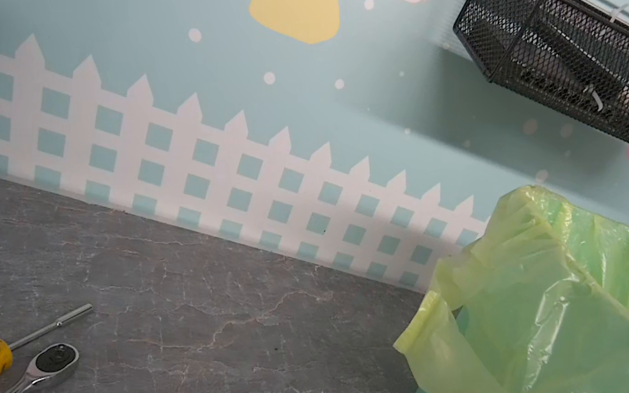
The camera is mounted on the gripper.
> I'm trying to tell which is farther from the camera, the spot at (546, 112) or the spot at (63, 362).
The spot at (546, 112)
> How far is the spot at (90, 381) to the spot at (63, 362) (centimetres)?
2.7 cm
> I'd like to know the distance between the spot at (179, 14) and the spot at (302, 214). Measure in centimetres.
28.9 cm
> i need the depth for the spot at (179, 14)
Measure in centimetres.
51.0 cm
